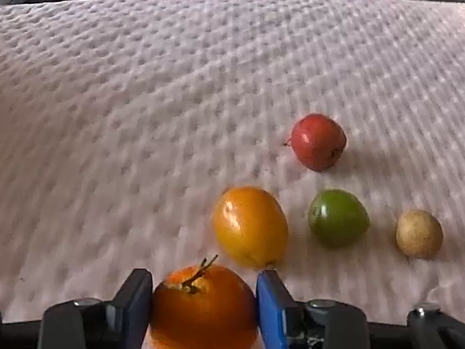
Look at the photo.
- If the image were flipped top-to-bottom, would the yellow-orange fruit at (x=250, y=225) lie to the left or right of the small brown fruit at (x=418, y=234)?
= left
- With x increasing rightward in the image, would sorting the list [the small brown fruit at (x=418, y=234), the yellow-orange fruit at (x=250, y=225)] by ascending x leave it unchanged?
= no
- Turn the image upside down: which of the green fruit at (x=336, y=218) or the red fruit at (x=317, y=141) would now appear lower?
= the red fruit
